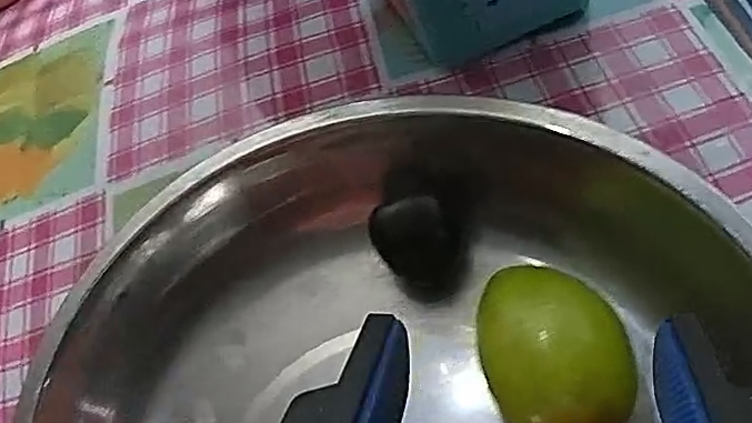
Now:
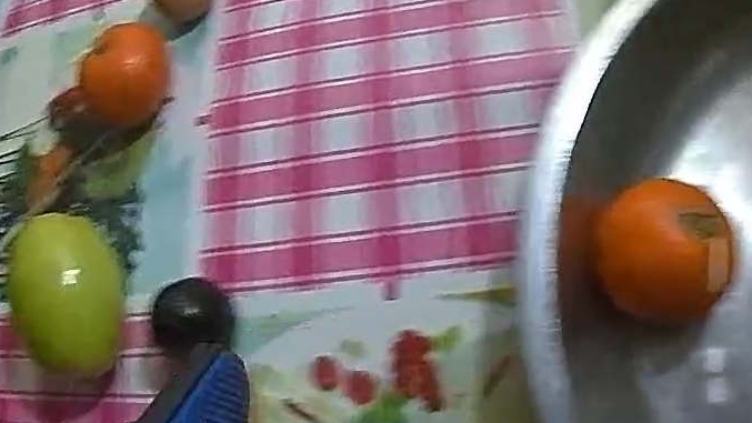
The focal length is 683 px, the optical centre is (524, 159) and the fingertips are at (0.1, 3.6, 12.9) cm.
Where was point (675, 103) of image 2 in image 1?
[178, 354]
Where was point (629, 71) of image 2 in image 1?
[92, 341]
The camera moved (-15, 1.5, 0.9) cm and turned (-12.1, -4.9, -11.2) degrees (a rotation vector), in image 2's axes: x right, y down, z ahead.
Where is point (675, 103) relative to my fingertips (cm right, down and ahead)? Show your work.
Same point in image 1: (178, 354)
Lens distortion: too large to triangulate
Depth by eye ≈ 19.3 cm
Right of the camera = (x − centre x) × depth / focal length = (675 − 524) × 19.3 / 683 = 4.3 cm
Down from the camera = (y − centre y) × depth / focal length = (103 − 159) × 19.3 / 683 = -1.6 cm
Offset = (right, down, depth) − fingertips = (4.3, -1.6, 19.3) − (0.1, 3.6, 12.9) = (4.2, -5.2, 6.4) cm
Between the fingers? no
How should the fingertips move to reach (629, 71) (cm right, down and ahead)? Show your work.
Same point in image 1: (92, 341)
Lens distortion: too large to triangulate
Depth by eye ≈ 17.9 cm
Right of the camera = (x − centre x) × depth / focal length = (629 − 524) × 17.9 / 683 = 2.8 cm
Down from the camera = (y − centre y) × depth / focal length = (71 − 159) × 17.9 / 683 = -2.3 cm
Offset = (right, down, depth) − fingertips = (2.8, -2.3, 17.9) − (0.1, 3.6, 12.9) = (2.7, -5.9, 5.0) cm
Between the fingers? no
